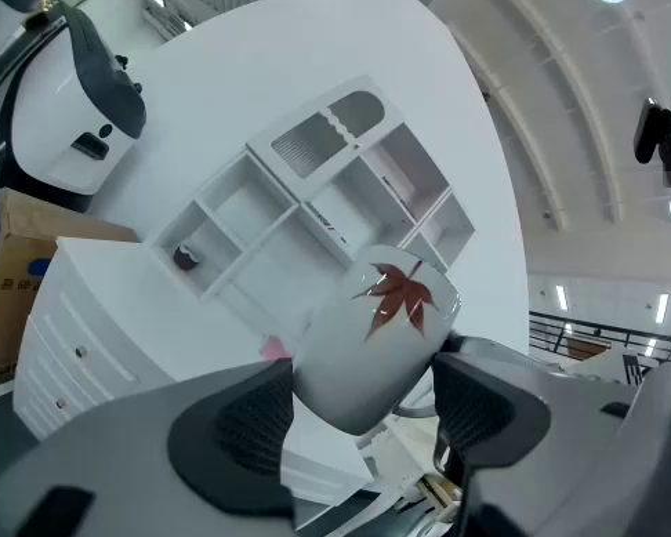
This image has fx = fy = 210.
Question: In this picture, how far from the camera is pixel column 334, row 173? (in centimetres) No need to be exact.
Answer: 77 centimetres.

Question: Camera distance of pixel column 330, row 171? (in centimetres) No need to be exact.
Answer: 77 centimetres.

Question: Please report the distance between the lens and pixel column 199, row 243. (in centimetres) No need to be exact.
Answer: 89 centimetres.

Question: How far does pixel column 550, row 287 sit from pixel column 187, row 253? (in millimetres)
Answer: 7113 millimetres.

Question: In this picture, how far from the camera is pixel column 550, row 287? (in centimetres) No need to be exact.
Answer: 394 centimetres.

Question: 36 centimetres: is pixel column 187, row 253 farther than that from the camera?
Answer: Yes.

